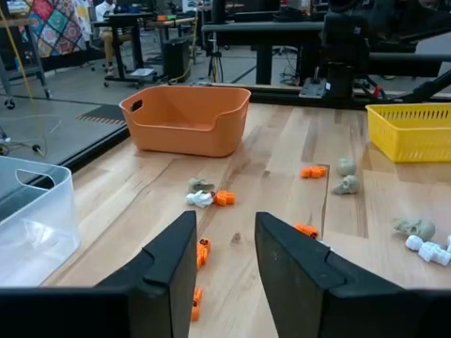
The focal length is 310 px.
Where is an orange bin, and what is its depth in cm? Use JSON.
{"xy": [203, 118], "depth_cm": 58.7}
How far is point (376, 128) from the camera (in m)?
0.473
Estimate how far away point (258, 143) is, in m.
0.529
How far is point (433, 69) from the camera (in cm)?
83.5
